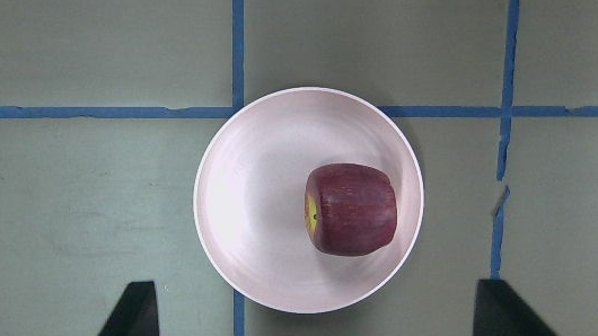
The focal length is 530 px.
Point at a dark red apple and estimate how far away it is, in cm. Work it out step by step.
Location: (351, 209)
Edge pixels: (305, 209), (396, 209)
Apparent span = 396 - 305 = 91 px
True span: about 7.3 cm
Depth = focal length * true span / apparent span = 530 * 7.3 / 91 = 42.5 cm
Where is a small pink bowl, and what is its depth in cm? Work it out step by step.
Location: (258, 162)
Edge pixels: (205, 251), (411, 148)
Apparent span = sqrt((411 - 205)^2 + (251 - 148)^2) = 230 px
True span: about 19.3 cm
Depth = focal length * true span / apparent span = 530 * 19.3 / 230 = 44.5 cm
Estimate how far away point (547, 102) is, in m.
0.467
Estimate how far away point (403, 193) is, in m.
0.454
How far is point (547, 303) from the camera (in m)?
0.494
